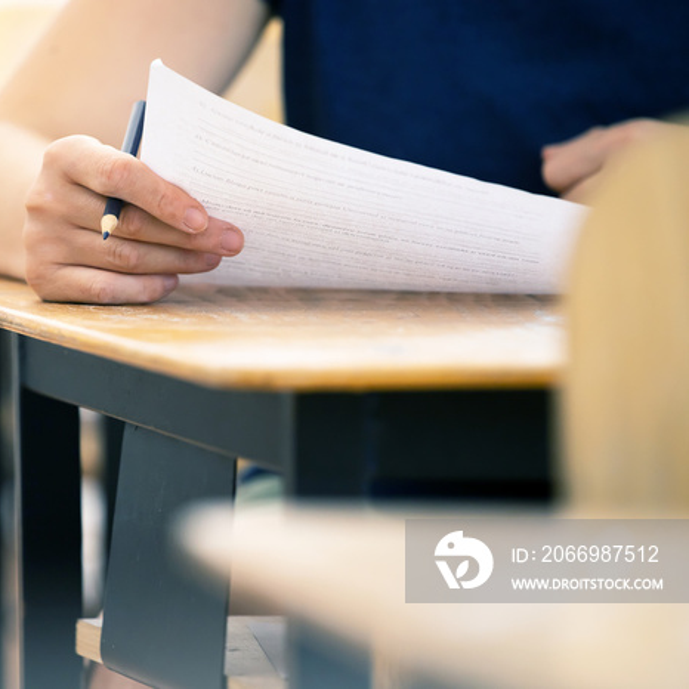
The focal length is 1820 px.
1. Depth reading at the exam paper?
914 millimetres
